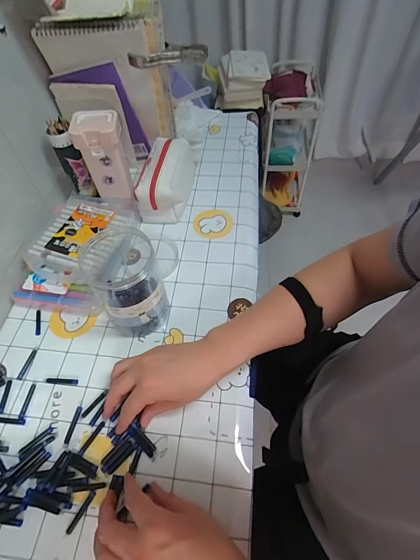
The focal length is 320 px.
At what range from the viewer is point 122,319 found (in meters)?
0.464

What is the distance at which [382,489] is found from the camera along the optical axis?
307mm

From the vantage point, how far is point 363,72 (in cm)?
156.8

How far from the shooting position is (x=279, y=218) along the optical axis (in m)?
0.913

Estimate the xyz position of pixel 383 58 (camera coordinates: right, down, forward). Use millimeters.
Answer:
(816, -1038, 1531)

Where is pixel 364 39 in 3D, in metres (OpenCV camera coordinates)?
(0.694, -1.080, 1.463)

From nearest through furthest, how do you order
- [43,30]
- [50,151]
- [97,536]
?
[97,536] → [43,30] → [50,151]

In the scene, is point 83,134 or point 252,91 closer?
point 83,134

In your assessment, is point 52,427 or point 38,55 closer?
point 52,427

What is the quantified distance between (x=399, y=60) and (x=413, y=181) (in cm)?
63.7

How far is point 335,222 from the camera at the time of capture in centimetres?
201.0

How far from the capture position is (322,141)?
1.784 metres

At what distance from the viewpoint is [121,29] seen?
56.3 cm

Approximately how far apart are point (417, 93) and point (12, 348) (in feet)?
6.752

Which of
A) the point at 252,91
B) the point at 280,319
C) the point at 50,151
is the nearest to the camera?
the point at 280,319

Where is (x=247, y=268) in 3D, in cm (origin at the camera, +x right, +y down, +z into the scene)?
(6.8, -2.0, 59.7)

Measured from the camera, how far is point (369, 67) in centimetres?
155.7

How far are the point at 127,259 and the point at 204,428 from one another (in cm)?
33.7

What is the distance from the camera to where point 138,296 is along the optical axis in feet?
1.681

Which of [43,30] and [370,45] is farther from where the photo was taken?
[370,45]

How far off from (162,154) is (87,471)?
0.563m

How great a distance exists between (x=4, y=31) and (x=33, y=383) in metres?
0.557

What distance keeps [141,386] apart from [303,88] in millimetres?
1529
